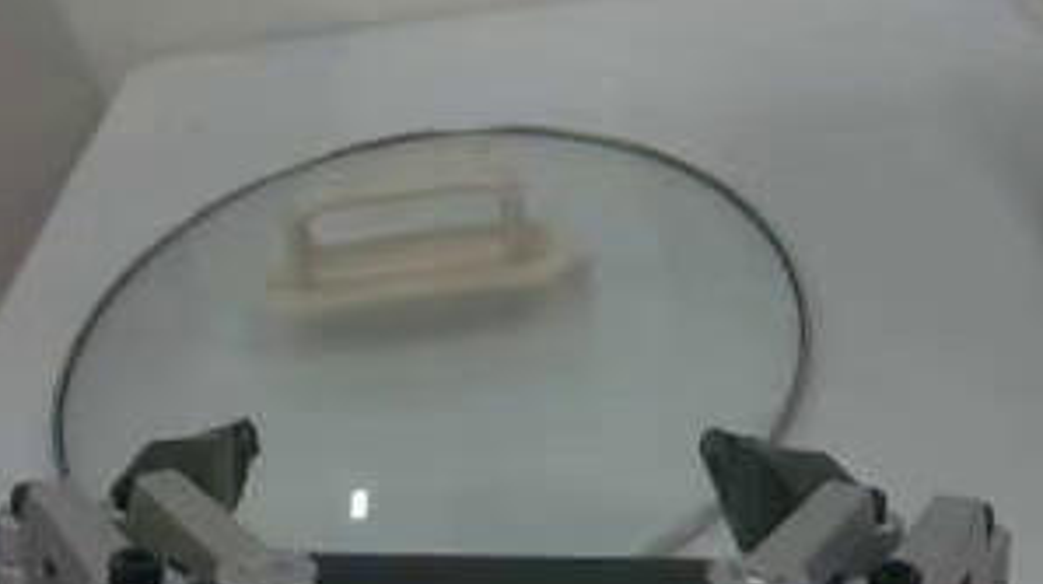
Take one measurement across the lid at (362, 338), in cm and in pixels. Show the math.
Physical span ≈ 28.1 cm
Edges: (83, 333), (808, 347)
Span in pixels = √((808 − 83)² + (347 − 333)²) = 725 px
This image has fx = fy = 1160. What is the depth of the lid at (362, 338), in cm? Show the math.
Distance = focal length × physical span / span in pixels = 1160 × 28.1 / 725 = 45.0 cm
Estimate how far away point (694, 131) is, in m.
0.53
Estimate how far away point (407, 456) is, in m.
0.39
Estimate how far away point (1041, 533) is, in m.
0.32
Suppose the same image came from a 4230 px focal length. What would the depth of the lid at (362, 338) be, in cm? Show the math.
Distance = focal length × physical span / span in pixels = 4230 × 28.1 / 725 = 163.9 cm
